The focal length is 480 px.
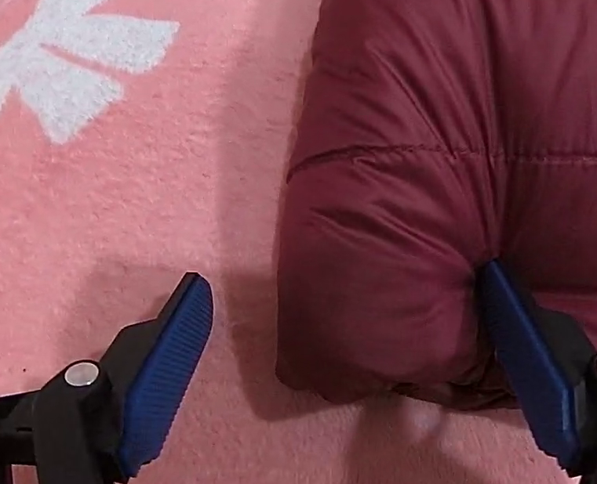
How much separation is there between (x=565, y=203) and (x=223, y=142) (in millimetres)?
113

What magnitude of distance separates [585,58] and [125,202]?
0.137 meters

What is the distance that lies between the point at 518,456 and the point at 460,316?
0.051 metres

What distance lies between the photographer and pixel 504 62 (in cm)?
9.2

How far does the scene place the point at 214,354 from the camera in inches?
5.08

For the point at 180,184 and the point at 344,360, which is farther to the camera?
the point at 180,184

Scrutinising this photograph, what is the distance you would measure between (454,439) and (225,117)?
0.129 meters

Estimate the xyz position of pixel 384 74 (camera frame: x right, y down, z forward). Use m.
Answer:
(0.018, -0.036, 0.099)

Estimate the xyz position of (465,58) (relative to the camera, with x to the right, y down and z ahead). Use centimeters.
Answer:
(3.6, -3.9, 9.4)

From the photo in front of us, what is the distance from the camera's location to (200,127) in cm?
16.5

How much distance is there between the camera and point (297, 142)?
0.377 feet

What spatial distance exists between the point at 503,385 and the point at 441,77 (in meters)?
0.075

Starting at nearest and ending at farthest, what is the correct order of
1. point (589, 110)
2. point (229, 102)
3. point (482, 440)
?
point (589, 110)
point (482, 440)
point (229, 102)

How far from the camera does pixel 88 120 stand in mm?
164

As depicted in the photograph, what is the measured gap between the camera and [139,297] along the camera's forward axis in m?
0.135

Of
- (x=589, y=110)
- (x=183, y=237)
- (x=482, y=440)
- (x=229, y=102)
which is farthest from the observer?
(x=229, y=102)

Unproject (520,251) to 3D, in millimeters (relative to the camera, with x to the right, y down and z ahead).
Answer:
(49, 4, 99)

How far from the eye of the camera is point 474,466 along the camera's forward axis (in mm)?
114

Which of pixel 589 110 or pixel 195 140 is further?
pixel 195 140

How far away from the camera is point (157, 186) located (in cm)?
15.3

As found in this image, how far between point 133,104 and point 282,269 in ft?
0.327

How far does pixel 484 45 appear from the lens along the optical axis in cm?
9.4

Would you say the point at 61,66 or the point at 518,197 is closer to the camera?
the point at 518,197
